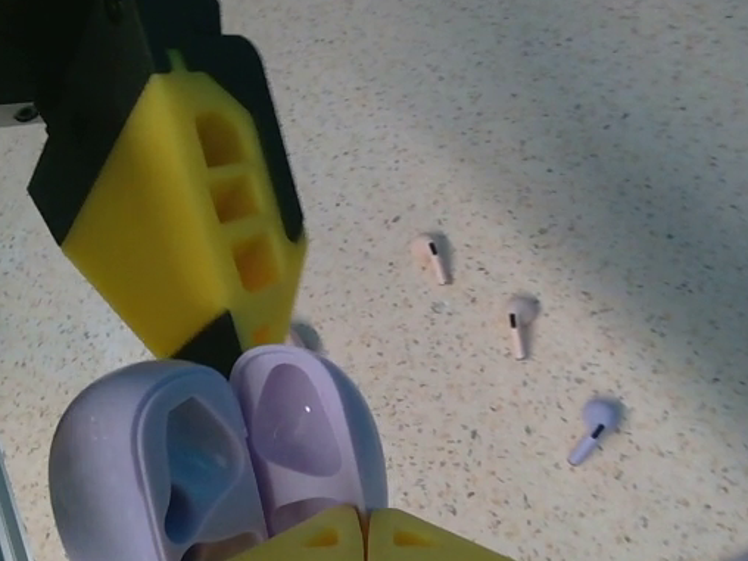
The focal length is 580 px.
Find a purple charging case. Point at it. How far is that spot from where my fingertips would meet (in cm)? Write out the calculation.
Where the fingertips would meet: at (367, 539), depth: about 9.3 cm
Purple charging case: at (217, 460), depth: about 8.8 cm
Ahead = object depth - fingertip depth = 8.8 - 9.3 = -0.5 cm
Right of the fingertips: about -2.3 cm
Down from the fingertips: about -1.4 cm
Total distance = sqrt(ahead^2 + right^2 + down^2) = sqrt((-0.5)^2 + (-2.3)^2 + (-1.4)^2) = 2.7 cm
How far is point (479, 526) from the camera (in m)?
0.275
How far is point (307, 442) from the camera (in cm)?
9.0
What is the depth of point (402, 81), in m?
0.384
